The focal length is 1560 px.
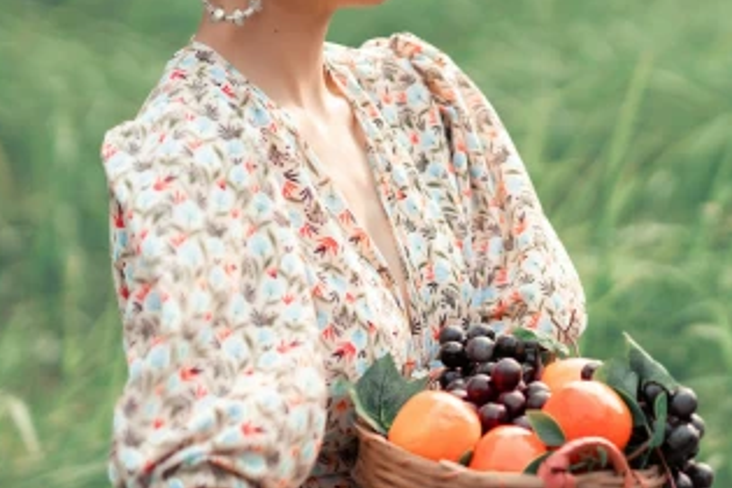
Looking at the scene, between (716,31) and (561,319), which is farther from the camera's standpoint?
(716,31)

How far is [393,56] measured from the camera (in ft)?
4.89

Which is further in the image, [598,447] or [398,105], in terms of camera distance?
[398,105]

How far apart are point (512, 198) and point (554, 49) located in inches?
137

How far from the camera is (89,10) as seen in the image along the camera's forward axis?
18.6ft

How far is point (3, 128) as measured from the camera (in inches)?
172

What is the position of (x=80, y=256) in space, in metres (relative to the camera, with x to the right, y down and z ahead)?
(-0.64, 0.02, 3.66)

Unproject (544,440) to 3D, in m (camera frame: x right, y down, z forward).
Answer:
(0.13, 0.15, 1.16)

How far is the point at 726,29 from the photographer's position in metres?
5.00

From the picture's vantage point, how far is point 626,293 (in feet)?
9.45

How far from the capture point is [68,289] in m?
3.53

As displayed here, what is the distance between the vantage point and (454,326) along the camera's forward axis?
133 centimetres

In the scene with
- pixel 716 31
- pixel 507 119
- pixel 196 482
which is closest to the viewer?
pixel 196 482

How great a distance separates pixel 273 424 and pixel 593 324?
66.3 inches

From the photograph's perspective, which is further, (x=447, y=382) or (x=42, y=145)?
(x=42, y=145)

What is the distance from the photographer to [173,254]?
1159 millimetres

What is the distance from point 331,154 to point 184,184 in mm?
211

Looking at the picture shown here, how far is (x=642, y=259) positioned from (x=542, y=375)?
1891mm

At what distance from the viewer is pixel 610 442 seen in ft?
3.78

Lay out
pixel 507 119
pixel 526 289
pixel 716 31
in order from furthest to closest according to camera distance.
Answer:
pixel 716 31 > pixel 507 119 > pixel 526 289

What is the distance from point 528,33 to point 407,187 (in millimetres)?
3742

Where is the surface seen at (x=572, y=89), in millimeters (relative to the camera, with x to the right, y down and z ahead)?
(568, -424, 4255)

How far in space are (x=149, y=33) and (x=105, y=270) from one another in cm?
170
